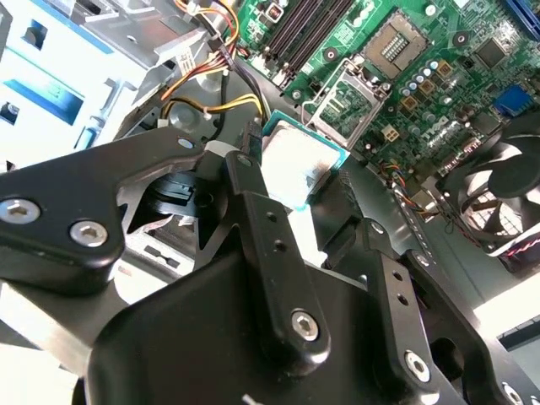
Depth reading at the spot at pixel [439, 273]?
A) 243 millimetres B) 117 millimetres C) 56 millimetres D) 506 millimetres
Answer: B) 117 millimetres
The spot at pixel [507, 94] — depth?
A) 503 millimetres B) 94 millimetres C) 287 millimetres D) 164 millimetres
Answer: C) 287 millimetres
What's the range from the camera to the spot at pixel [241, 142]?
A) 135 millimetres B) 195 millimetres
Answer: A) 135 millimetres
